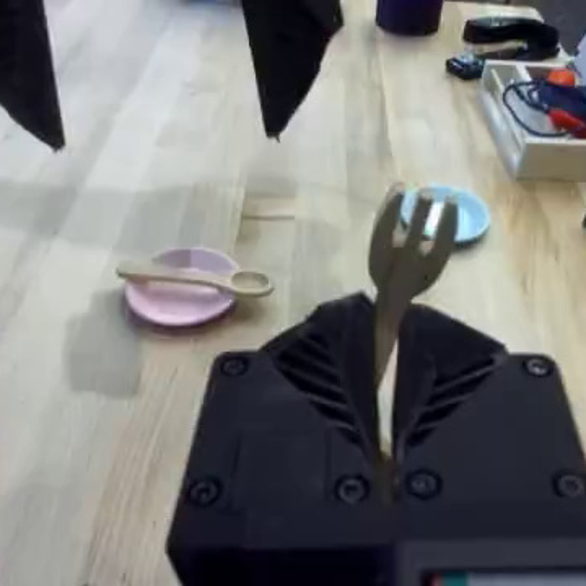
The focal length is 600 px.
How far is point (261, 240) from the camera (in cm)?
48.1
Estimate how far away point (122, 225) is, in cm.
47.7
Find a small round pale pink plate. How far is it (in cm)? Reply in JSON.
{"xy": [168, 303], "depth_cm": 41.3}
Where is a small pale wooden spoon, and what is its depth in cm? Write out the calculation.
Pixel: (248, 284)
Edges: (117, 271), (273, 285)
Span in the image = sqrt((273 - 117)**2 + (285 - 271)**2) = 157 px
Actual span ~ 10.7 cm
Distance = focal length * actual span / span in the image = 600 * 10.7 / 157 = 40.9 cm
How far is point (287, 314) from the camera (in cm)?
42.4
